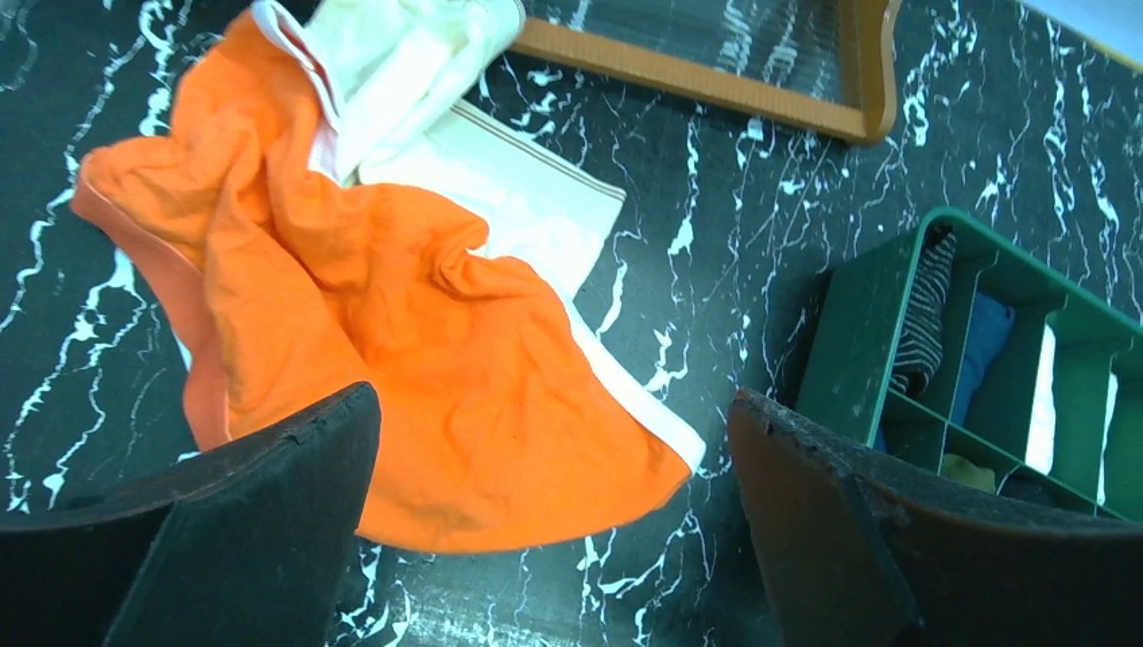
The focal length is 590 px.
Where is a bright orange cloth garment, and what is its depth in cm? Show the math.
Position in the image: (322, 286)
Edge pixels: (145, 137), (549, 541)
Size in pixels = √((549 - 145)² + (541 - 137)²) = 571 px
Real size ≈ 27.3 cm
Distance from the camera = focal length · real size / size in pixels = 590 · 27.3 / 571 = 28.2 cm
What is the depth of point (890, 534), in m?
0.076
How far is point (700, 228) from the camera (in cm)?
38.5
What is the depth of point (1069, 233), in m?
0.495
